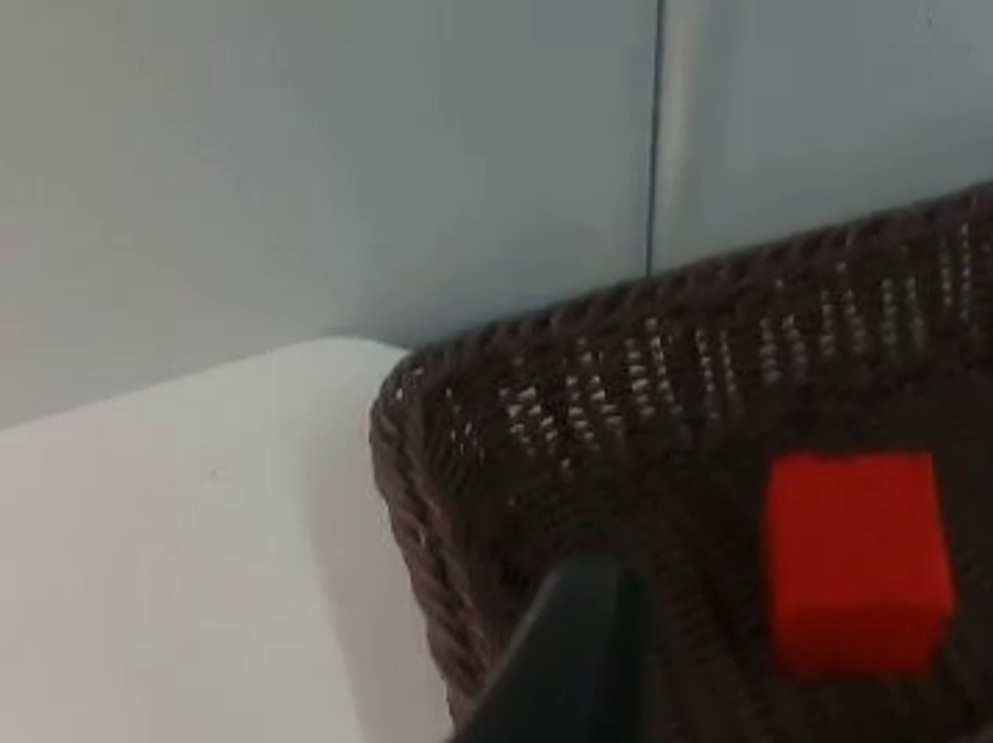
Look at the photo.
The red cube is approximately 5.2 centimeters in width.
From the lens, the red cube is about 49.1 centimeters away.
